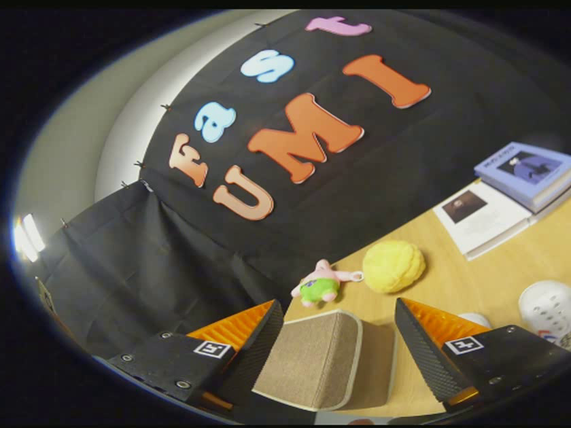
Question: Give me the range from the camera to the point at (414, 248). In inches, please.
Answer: Roughly 16.2 inches

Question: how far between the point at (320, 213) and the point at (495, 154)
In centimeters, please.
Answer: Roughly 66.6 centimeters

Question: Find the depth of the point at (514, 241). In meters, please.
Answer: Roughly 0.241 meters

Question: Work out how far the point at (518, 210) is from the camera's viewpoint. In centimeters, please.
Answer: Roughly 25.0 centimeters

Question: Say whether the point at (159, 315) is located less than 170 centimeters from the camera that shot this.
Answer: Yes

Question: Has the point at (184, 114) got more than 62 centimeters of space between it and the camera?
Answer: Yes

